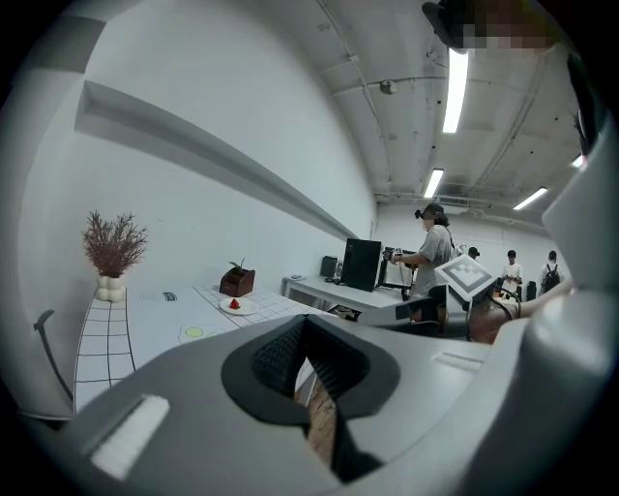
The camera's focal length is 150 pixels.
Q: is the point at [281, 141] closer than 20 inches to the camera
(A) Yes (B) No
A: B
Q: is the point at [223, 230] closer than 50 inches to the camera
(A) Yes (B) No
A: A
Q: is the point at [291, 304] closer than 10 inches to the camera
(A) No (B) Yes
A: A
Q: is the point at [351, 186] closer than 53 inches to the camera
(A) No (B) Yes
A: A
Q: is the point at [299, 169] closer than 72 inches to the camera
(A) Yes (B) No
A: A
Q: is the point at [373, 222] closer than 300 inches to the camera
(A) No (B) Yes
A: B
